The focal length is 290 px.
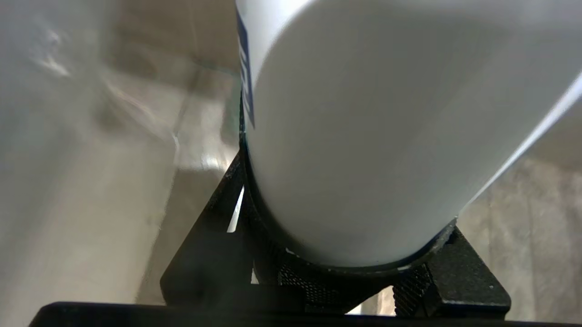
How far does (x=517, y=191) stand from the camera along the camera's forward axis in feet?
1.699

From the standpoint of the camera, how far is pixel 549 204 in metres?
0.525

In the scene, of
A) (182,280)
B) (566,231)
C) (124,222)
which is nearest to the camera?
(182,280)

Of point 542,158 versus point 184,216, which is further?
point 542,158

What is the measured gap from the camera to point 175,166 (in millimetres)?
417

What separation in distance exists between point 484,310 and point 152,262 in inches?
15.27

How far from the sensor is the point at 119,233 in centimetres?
33.0

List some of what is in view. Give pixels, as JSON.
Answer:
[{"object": "white bottle", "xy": [364, 136]}]

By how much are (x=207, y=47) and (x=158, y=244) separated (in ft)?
0.946

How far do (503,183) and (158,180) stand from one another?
567mm

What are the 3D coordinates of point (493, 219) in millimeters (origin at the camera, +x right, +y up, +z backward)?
(337, -93, -486)

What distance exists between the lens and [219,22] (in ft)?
1.308

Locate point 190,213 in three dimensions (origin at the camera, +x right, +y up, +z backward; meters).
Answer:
(-0.145, -0.071, -0.413)

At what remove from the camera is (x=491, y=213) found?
19.31 inches

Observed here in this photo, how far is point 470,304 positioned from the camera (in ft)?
0.228

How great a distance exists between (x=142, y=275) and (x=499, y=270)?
1.708 ft

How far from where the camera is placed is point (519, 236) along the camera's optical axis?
19.17 inches

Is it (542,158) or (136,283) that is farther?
(542,158)
